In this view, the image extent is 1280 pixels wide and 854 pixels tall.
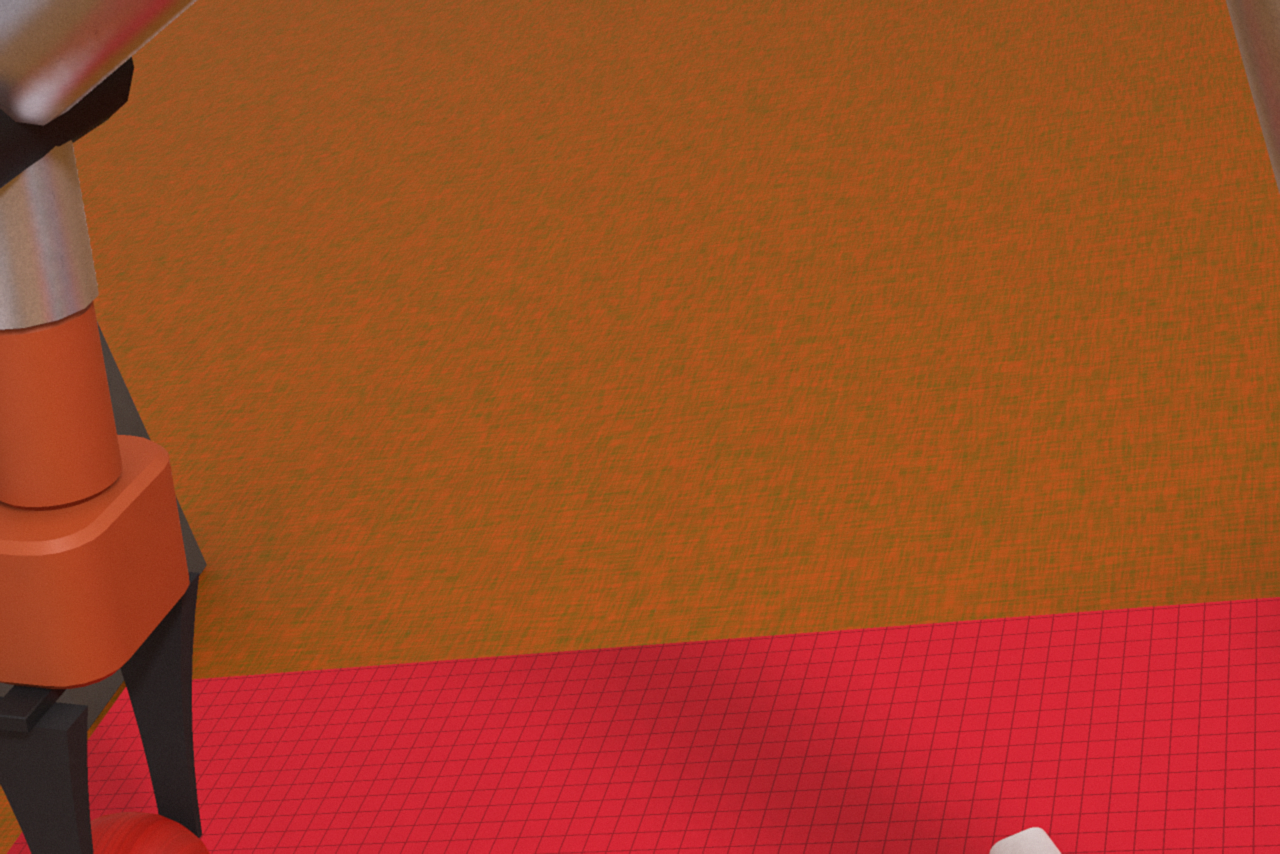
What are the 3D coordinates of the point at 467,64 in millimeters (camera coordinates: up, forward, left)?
(762, 4407, 363)

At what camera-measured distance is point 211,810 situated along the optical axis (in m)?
0.981

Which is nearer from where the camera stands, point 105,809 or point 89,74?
point 89,74

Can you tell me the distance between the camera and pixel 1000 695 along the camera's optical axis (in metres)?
0.891

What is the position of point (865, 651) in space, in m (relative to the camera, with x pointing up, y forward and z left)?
(-0.101, 0.946, -0.102)

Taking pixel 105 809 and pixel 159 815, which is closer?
pixel 159 815

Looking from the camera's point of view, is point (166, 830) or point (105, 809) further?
point (105, 809)

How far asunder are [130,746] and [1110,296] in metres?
1.936

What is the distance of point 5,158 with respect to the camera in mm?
587

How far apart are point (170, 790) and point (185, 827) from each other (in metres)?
0.015

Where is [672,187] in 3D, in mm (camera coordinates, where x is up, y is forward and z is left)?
(400, 3497, -54)

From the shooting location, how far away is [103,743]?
1058 millimetres

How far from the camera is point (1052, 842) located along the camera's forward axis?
0.786 m

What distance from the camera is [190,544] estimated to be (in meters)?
2.760

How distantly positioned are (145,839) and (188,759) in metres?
0.037

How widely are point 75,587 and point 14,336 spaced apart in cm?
7.9

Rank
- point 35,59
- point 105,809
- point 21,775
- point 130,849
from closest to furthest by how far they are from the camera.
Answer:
point 35,59 → point 21,775 → point 130,849 → point 105,809

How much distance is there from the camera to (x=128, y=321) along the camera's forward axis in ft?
12.011

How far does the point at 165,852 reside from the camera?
2.388 feet

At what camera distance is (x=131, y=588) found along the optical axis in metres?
0.665

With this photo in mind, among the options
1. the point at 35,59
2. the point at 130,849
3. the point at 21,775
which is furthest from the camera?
the point at 130,849

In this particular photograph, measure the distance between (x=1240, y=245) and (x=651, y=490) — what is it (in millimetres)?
851

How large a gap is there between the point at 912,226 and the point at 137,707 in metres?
2.457
